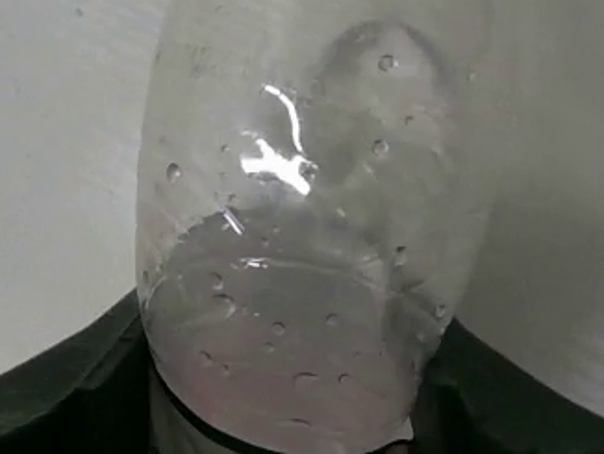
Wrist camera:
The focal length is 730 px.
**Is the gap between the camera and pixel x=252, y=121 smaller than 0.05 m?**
no

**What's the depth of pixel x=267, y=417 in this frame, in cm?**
10.4 cm

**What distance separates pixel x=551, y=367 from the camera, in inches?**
6.3 in

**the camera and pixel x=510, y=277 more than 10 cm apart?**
yes

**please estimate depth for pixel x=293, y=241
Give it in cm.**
10.6 cm

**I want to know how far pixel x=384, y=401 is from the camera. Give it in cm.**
10.6 cm

